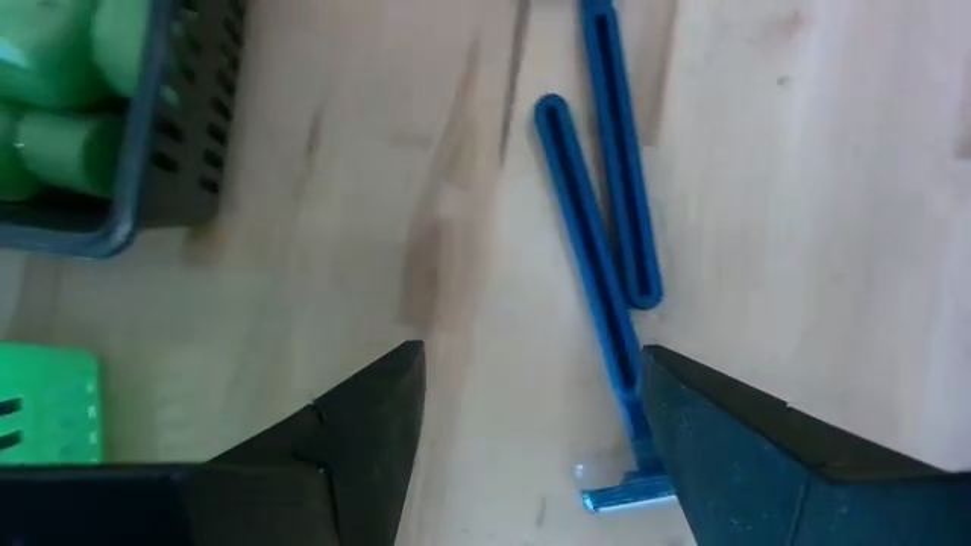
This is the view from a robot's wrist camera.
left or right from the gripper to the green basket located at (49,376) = left
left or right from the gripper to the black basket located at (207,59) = left
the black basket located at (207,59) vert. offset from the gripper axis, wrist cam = 0.06 m up
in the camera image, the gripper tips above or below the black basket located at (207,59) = below
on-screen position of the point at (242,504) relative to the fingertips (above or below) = below
